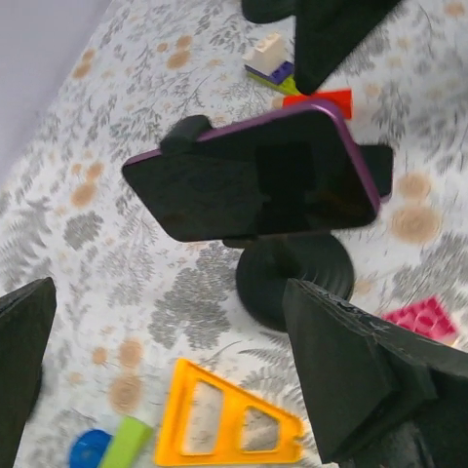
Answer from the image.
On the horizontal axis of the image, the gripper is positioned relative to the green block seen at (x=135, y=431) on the right.
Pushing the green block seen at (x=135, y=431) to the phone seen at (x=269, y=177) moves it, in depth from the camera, closer
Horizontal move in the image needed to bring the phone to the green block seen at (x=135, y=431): left.
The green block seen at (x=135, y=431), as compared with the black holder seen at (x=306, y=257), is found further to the left in the image.
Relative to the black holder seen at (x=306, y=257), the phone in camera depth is closer.
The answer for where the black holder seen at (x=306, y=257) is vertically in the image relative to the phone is down.
